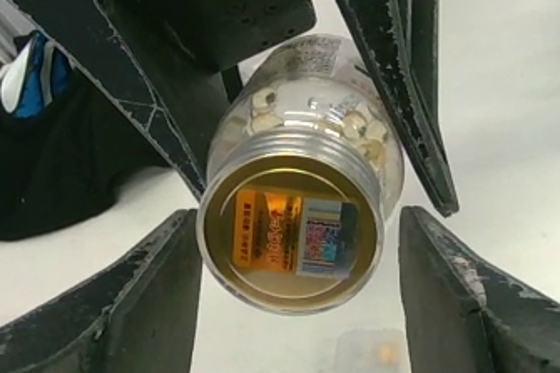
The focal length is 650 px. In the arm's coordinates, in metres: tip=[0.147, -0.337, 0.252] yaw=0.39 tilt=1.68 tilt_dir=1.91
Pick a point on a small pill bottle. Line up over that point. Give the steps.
Small pill bottle: at (305, 171)
Spot straight below the gripper: (298, 220)
Offset right in the image ≈ 0.011 m
Offset up in the image ≈ -0.005 m (as if seen from straight overhead; perspective puts the point's pixel above the landing spot)
Image right, in the arm's axes = (cos(yaw), sin(yaw)) = (cos(0.39), sin(0.39)) = (0.925, 0.380)
Image up, in the arm's axes = (-sin(yaw), cos(yaw)) = (-0.380, 0.925)
Move = offset right · image right + offset up · image up = 0.011 · (0.925, 0.380) + (-0.005) · (-0.380, 0.925) = (0.012, 0.000) m
Target = tip + move = (0.147, -0.337) + (0.012, 0.000) = (0.159, -0.337) m
Distance to move = √(0.012² + 0.000²) = 0.012 m
Lined up before moving (within 0.02 m)? 0.012 < 0.02, so yes
